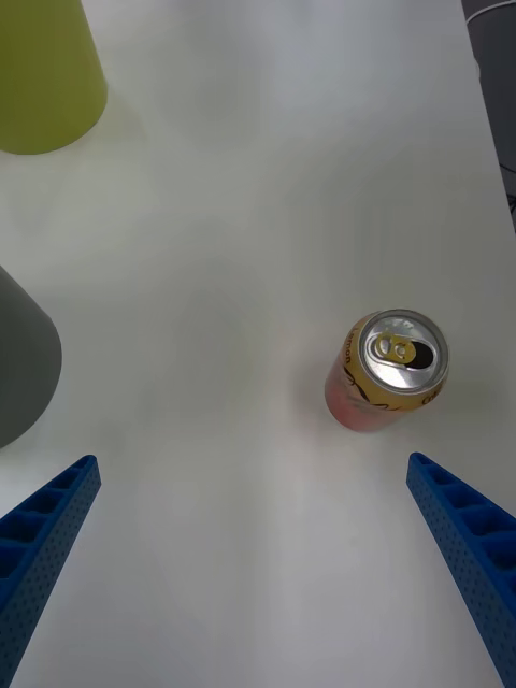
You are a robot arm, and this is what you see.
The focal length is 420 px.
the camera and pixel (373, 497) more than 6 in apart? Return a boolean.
True
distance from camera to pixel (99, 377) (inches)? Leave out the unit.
15.0
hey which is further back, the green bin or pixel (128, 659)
green bin
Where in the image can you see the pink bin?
Can't see any pink bin
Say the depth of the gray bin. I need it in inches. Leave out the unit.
12.6
